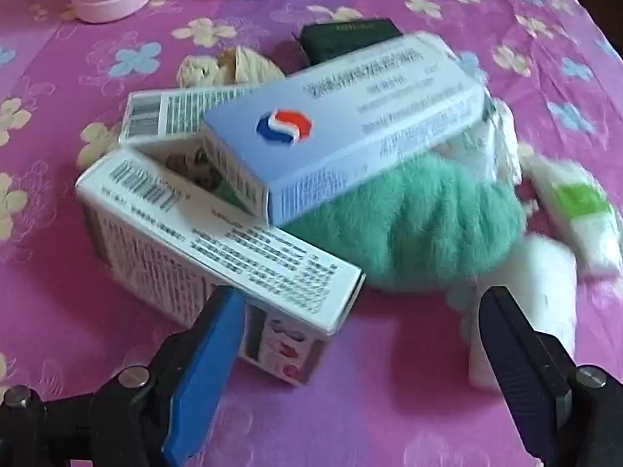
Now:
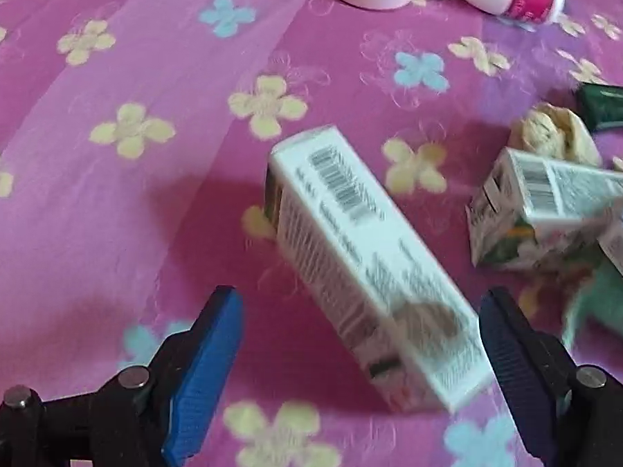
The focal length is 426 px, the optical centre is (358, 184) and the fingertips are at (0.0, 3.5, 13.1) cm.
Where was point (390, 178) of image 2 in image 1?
[81, 155]
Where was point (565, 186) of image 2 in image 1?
[178, 108]
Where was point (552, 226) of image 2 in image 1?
[164, 150]
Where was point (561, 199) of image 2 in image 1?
[166, 121]
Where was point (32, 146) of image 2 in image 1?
out of view
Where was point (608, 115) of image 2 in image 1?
[338, 47]
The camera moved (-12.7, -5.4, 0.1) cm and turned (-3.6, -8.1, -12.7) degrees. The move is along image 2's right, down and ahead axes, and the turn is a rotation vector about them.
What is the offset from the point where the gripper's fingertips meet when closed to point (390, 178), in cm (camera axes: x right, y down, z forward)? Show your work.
Same point in image 1: (81, 155)
Lens distortion: too large to triangulate
Estimated depth ≈ 20.9 cm
Right of the camera = (x − centre x) × depth / focal length = (390 − 358) × 20.9 / 426 = 1.6 cm
Down from the camera = (y − centre y) × depth / focal length = (178 − 184) × 20.9 / 426 = -0.3 cm
Offset = (right, down, depth) − fingertips = (1.6, -0.3, 20.9) − (0.0, 3.5, 13.1) = (1.6, -3.8, 7.8) cm
If I closed now, would that point be between the fingertips? no
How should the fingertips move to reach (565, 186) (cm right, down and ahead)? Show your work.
Same point in image 1: (178, 108)
Lens distortion: too large to triangulate
Estimated depth ≈ 16.4 cm
Right of the camera ≈ 8.7 cm
Down from the camera ≈ 0.1 cm
Offset = (right, down, depth) − fingertips = (8.7, 0.1, 16.4) − (0.0, 3.5, 13.1) = (8.7, -3.4, 3.3) cm
If I closed now, would that point be between the fingertips? no
